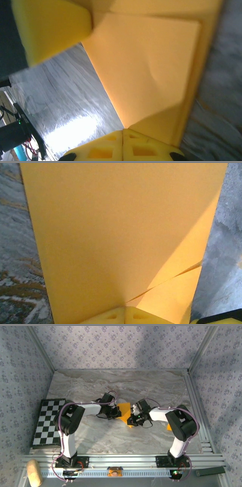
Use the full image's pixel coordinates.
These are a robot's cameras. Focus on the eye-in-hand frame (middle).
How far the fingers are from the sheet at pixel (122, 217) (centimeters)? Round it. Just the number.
5
